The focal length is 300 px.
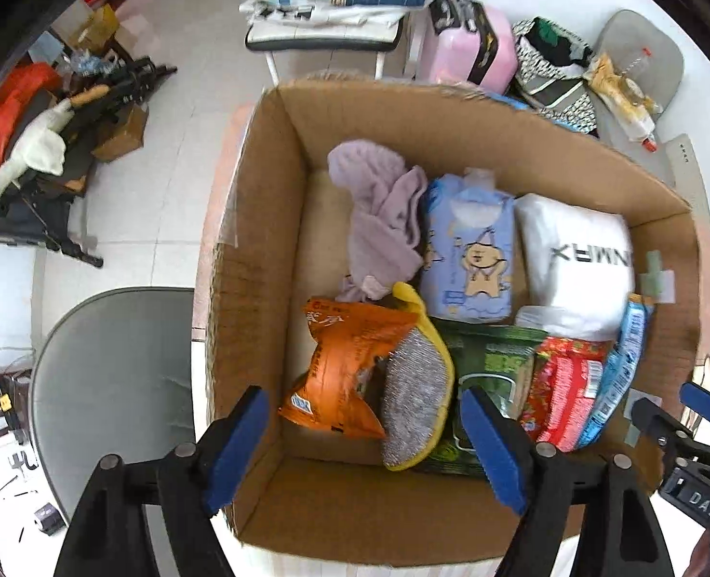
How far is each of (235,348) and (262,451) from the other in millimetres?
83

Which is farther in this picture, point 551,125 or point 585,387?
point 585,387

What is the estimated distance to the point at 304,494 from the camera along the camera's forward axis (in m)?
0.165

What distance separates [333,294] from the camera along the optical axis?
222 millimetres

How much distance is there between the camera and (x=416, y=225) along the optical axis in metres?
0.179

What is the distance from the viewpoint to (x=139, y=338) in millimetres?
213

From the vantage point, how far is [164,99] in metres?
1.030

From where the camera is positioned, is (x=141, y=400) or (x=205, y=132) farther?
(x=205, y=132)

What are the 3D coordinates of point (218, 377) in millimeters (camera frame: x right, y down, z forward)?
(-63, 40, 121)

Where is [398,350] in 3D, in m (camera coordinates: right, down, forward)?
(0.027, 0.039, 0.182)

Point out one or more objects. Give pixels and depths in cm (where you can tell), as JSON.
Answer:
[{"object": "lilac cloth", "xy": [386, 212], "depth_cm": 17.1}, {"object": "blue tissue pack", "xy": [473, 251], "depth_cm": 19.3}, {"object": "orange snack packet", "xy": [342, 367], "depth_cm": 16.1}, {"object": "blue packet", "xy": [617, 367]}, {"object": "open cardboard box", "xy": [246, 251], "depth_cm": 14.1}, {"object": "grey chair", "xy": [111, 395]}]

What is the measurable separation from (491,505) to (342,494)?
10.8 cm

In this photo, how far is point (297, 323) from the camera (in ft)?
0.723

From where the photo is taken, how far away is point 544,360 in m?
0.182

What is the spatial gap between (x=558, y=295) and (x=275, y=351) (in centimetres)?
20.1

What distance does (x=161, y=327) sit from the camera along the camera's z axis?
0.239 m

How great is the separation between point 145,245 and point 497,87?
4.473 ft

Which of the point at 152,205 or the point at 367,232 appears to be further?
the point at 152,205
